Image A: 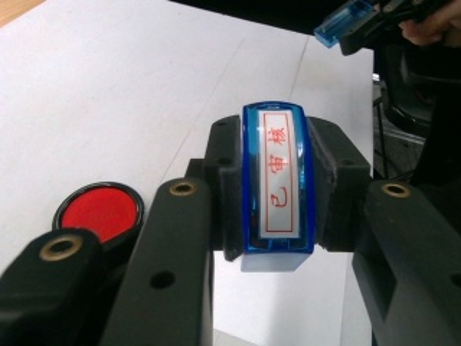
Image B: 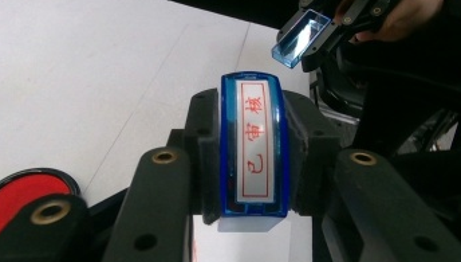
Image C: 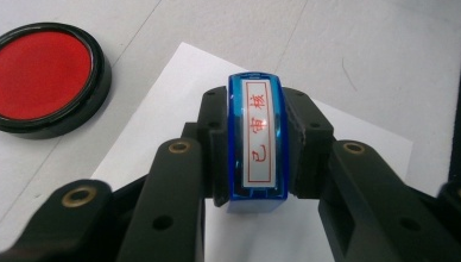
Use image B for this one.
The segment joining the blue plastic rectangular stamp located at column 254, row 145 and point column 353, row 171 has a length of 3 cm.
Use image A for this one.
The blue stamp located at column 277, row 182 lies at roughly 10 cm from the camera.
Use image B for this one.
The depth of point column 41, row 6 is 41 cm.
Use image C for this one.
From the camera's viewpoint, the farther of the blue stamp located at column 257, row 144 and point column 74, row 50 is point column 74, row 50.
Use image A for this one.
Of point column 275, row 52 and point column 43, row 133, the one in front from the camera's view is point column 43, row 133.
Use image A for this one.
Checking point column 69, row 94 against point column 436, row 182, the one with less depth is point column 69, row 94.
